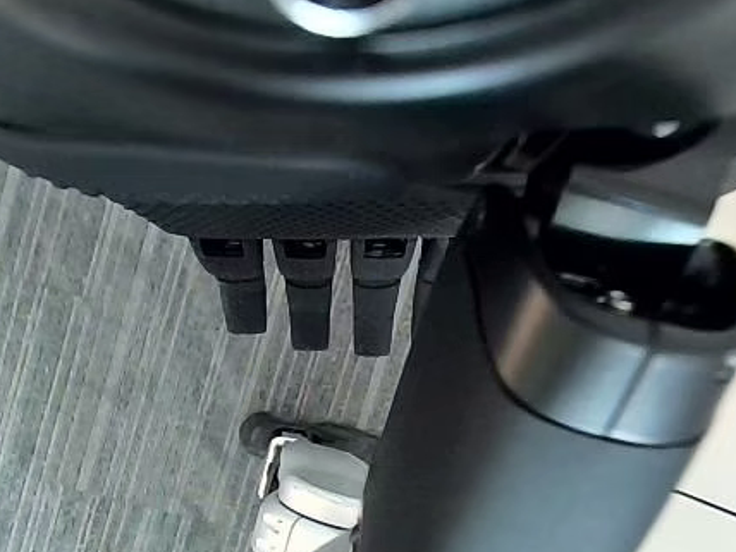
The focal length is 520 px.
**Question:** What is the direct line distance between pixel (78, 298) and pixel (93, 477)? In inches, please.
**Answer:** 8.8 inches

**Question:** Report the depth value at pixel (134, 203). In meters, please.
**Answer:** 0.083 meters

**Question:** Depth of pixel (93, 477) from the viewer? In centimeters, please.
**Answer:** 61.2 centimeters

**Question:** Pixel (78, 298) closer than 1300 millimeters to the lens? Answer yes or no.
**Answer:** yes

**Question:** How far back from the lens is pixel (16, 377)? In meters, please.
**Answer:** 0.596 meters

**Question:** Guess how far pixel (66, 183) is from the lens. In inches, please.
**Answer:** 2.6 inches

